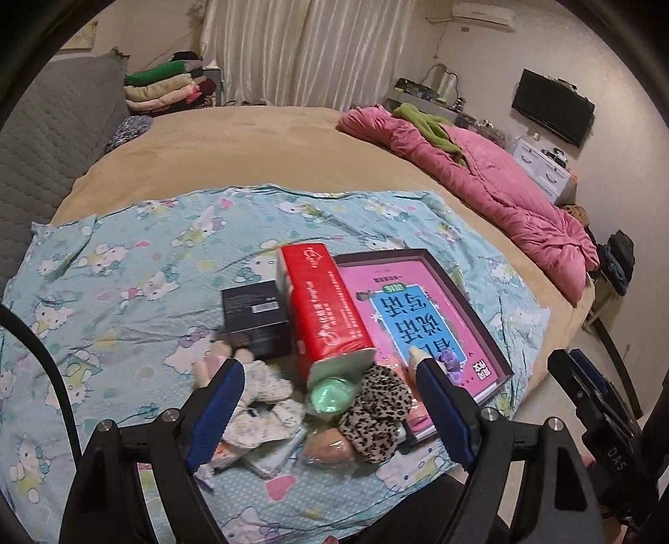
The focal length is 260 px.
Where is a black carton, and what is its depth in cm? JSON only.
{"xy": [255, 322], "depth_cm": 28.2}
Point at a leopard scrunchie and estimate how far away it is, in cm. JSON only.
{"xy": [374, 412], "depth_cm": 24.9}
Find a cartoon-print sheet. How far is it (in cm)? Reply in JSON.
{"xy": [126, 285], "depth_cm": 33.3}
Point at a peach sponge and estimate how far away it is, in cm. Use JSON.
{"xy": [328, 448], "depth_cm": 22.4}
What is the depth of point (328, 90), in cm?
224.1
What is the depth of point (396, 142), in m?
0.934
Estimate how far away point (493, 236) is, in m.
0.682
